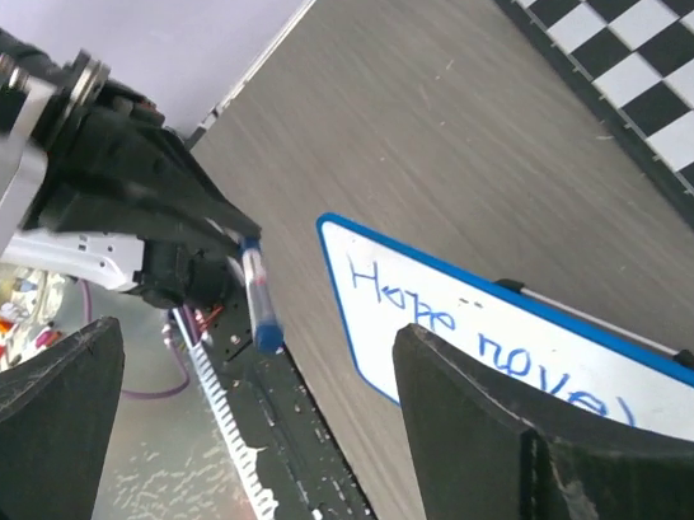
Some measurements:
Measured left/right from the fingertips, the whiteboard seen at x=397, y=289 sits 3.7in right.
Along the gripper's pointing direction, the whiteboard lies ahead of the fingertips by 6.1in.
